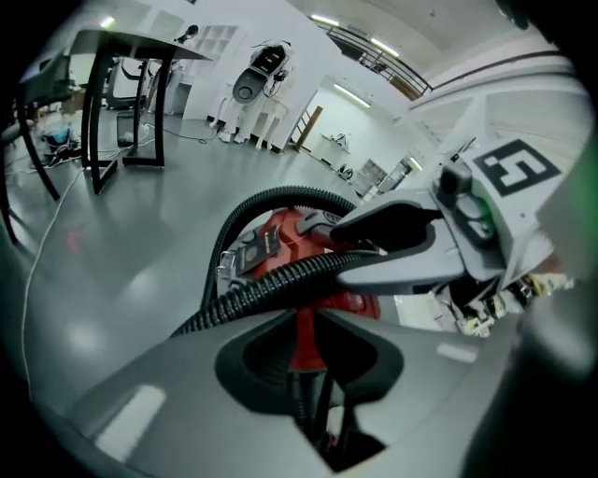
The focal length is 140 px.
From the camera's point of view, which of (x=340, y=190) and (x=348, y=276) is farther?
(x=340, y=190)

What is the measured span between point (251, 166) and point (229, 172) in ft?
1.200

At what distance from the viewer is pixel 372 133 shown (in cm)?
375.3

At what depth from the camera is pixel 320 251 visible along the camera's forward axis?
19.4 centimetres

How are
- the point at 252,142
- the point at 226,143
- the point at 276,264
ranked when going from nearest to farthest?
the point at 276,264
the point at 226,143
the point at 252,142

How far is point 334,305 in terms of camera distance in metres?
0.155

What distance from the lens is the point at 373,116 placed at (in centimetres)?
342.3

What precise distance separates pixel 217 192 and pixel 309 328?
38.12 inches

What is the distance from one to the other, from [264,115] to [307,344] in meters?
2.683

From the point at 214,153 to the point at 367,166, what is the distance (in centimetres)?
479.3

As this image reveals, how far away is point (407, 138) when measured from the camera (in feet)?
11.680

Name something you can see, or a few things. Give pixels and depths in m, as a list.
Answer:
- vacuum hose (272, 285): 0.122 m

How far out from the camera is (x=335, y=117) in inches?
142.40

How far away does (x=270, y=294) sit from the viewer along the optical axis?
119mm

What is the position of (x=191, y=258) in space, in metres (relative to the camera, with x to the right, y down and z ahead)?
(-0.455, 0.079, 0.482)

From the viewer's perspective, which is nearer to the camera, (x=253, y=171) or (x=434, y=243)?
(x=434, y=243)

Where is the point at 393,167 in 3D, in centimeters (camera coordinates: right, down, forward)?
(326.7, -257.6, 427.0)

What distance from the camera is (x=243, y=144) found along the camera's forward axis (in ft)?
5.798
